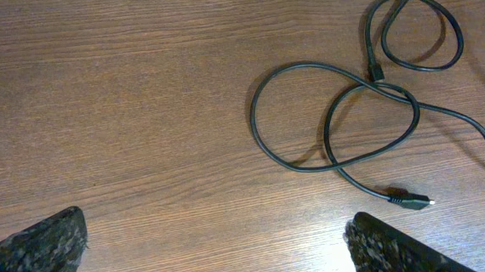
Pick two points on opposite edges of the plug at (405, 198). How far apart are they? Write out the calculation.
Actual span ≈ 4.4 cm
Edge pixels: (390, 194), (427, 205)
Span in the image = √((427 - 390)² + (205 - 194)²) = 39 px
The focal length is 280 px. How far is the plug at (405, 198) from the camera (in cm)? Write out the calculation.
Distance = focal length · actual span / span in the image = 280 · 4.4 / 39 = 31.6 cm
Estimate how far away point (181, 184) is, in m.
0.302
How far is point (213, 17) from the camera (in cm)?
32.8
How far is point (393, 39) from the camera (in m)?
0.349
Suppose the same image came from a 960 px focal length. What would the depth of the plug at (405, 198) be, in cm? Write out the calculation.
Distance = focal length · actual span / span in the image = 960 · 4.4 / 39 = 108.3 cm
